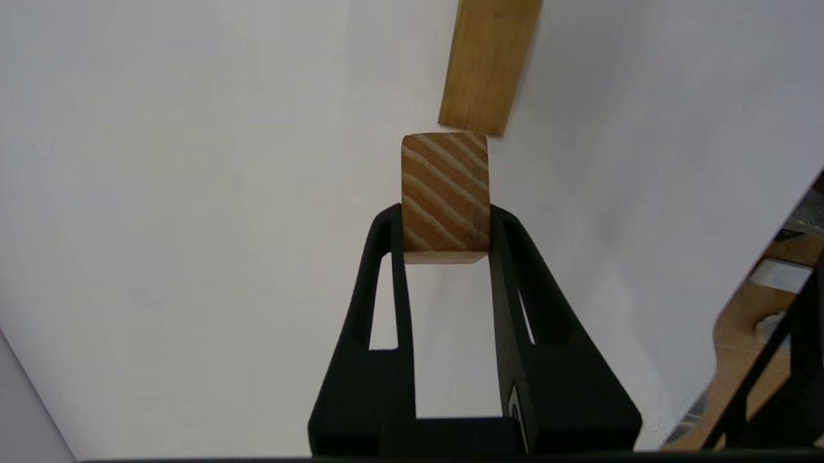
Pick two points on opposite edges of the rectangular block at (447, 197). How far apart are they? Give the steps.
True size ≈ 2.5 cm
Opposite edges: (401, 197), (489, 197)
Apparent size = 489 - 401 = 88 px
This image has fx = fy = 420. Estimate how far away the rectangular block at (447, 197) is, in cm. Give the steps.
Distance from the camera = focal length · true size / apparent size = 420 · 2.5 / 88 = 11.9 cm
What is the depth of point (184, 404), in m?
0.417
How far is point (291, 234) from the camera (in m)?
0.283
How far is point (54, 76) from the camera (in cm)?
24.7
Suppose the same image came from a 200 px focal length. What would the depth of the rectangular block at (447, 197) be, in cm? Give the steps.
Distance from the camera = focal length · true size / apparent size = 200 · 2.5 / 88 = 5.7 cm
